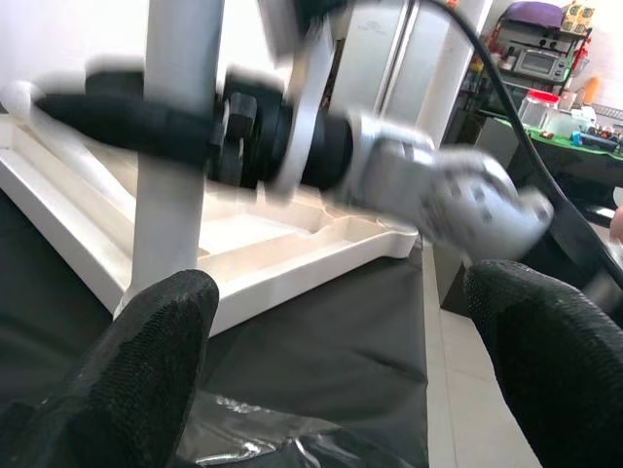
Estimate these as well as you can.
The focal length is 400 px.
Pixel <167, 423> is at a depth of 7.0 cm.
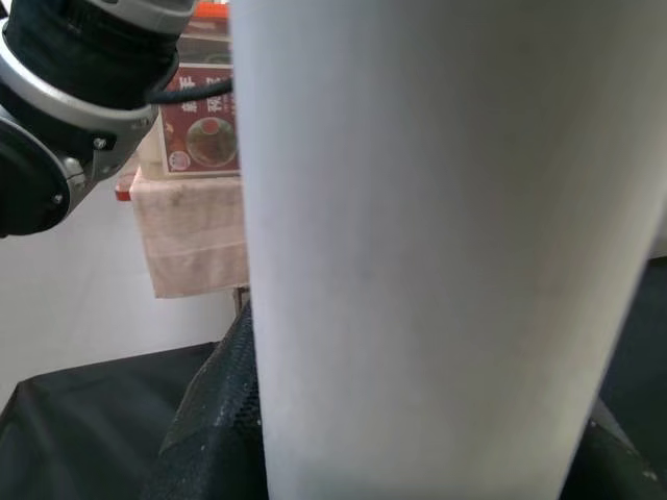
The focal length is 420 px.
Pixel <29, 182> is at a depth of 20.0 cm.
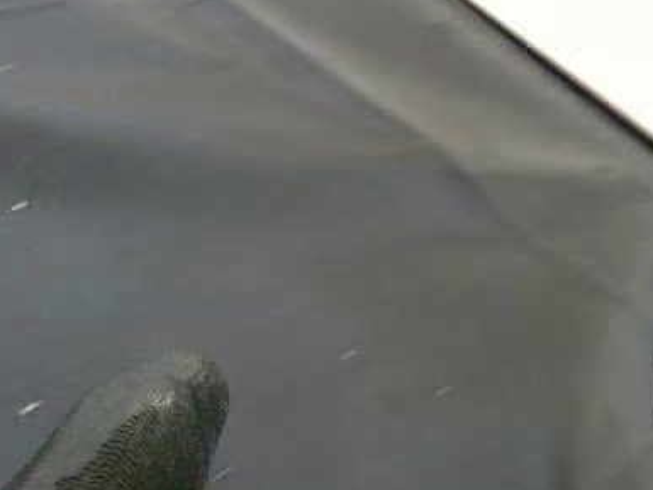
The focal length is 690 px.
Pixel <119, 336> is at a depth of 15.8 cm.
